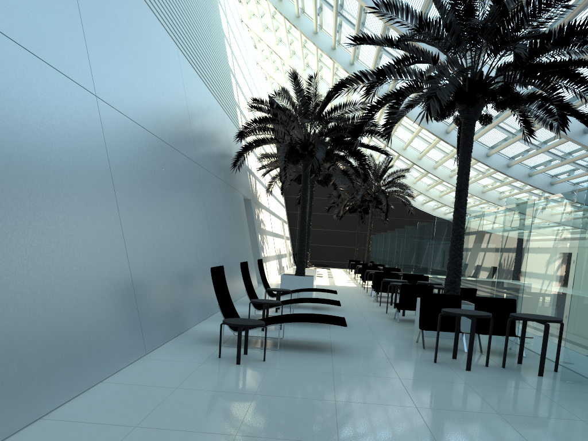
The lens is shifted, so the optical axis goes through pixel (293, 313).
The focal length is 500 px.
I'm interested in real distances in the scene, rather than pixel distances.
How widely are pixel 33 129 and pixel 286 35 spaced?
871 inches

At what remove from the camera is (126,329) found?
6055 mm

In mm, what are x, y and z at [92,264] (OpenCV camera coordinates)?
(-2182, -532, 5412)

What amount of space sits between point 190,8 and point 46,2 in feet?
29.4

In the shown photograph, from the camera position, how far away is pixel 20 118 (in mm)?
4465

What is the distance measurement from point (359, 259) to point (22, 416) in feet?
122

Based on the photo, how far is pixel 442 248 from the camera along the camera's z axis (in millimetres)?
14763

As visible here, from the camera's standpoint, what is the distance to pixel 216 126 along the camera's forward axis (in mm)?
14233

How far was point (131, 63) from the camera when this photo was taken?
7.67m

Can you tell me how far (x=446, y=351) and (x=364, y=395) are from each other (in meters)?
3.26

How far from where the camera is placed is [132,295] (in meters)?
6.40

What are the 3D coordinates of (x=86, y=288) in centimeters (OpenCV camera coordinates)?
(-216, -26, 522)

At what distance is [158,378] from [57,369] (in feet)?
4.07

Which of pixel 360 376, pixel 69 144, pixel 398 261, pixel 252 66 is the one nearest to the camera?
pixel 69 144

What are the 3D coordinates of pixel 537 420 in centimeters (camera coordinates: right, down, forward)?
(237, 104, 489)

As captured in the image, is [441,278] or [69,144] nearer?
[69,144]

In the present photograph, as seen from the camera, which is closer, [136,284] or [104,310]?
[104,310]

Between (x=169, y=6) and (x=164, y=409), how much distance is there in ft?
32.3

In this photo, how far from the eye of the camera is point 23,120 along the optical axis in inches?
177

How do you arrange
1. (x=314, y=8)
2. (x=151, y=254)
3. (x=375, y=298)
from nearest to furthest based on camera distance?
(x=151, y=254) → (x=375, y=298) → (x=314, y=8)

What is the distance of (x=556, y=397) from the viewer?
5.80 meters

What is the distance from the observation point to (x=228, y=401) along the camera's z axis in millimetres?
4874

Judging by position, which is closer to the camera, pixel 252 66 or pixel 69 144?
pixel 69 144
